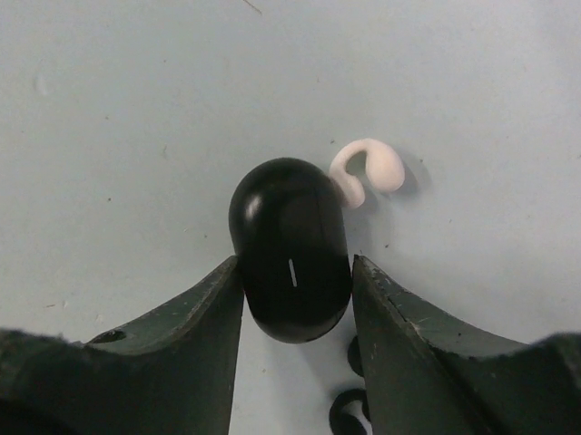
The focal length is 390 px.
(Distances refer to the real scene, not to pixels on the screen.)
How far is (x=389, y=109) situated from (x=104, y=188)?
10.7 centimetres

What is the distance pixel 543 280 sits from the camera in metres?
0.172

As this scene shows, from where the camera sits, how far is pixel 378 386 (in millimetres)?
99

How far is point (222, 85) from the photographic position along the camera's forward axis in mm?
135

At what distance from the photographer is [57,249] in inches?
5.62

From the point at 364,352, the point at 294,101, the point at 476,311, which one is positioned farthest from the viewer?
the point at 476,311

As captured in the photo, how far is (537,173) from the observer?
6.23 inches

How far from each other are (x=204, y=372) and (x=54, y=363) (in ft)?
0.168

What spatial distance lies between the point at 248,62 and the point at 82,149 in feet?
0.212

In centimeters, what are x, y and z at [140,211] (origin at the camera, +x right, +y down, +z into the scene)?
(-5.4, -0.2, 14.3)

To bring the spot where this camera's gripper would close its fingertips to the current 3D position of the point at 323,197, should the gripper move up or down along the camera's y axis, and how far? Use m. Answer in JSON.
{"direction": "up", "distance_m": 0.025}

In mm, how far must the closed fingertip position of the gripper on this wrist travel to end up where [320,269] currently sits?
19

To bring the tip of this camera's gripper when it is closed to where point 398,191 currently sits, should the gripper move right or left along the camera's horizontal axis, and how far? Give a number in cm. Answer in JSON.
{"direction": "right", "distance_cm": 4.0}

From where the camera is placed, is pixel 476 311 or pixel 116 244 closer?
pixel 116 244

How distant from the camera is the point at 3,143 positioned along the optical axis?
0.132 m

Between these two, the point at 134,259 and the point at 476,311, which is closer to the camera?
the point at 134,259

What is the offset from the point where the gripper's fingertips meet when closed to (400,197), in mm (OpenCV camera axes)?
(41, -26, 4)

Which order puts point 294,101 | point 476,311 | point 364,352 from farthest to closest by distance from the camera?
point 476,311
point 294,101
point 364,352

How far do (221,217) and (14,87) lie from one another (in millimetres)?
79

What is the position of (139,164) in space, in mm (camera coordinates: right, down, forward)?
(-53, -19, 138)

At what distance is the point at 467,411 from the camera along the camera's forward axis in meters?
0.055

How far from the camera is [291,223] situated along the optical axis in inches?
5.03

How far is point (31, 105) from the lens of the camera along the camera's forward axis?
0.130 m

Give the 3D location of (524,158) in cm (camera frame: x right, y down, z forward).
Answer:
(9.5, -2.4, 15.6)

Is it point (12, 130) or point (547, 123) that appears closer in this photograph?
point (12, 130)

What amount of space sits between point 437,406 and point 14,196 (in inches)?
5.74

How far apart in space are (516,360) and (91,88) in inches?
5.51
